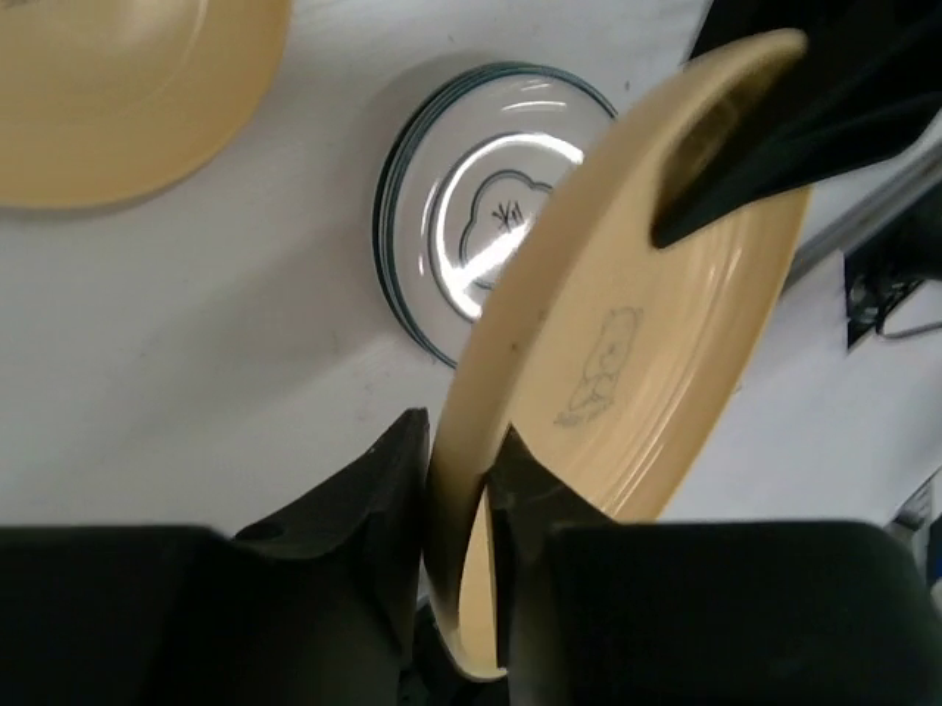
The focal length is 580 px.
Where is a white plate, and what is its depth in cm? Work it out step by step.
Location: (476, 165)
Endpoints: (391, 304), (546, 68)
Span in the image = sqrt((546 - 391)^2 + (304 - 68)^2) = 282 px
Physical span ≈ 15.4 cm
Distance = focal length * physical span / span in the image = 580 * 15.4 / 282 = 31.7 cm
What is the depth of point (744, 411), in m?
0.56
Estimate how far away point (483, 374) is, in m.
0.11
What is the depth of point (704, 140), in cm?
15.9
